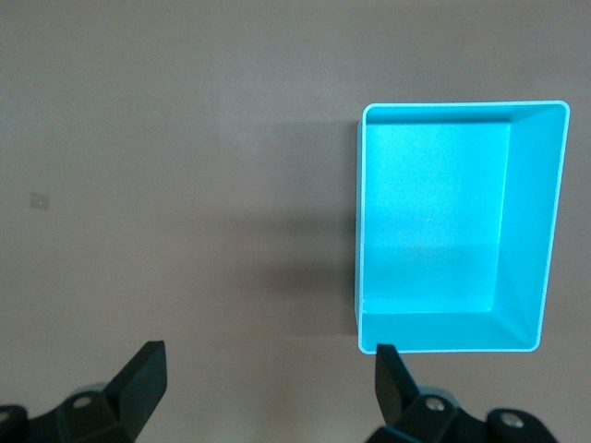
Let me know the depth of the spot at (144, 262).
554 mm or so.
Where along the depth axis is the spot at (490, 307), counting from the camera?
557 mm or so.
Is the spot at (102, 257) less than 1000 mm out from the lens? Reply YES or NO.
YES
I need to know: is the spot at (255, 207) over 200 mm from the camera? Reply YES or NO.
YES
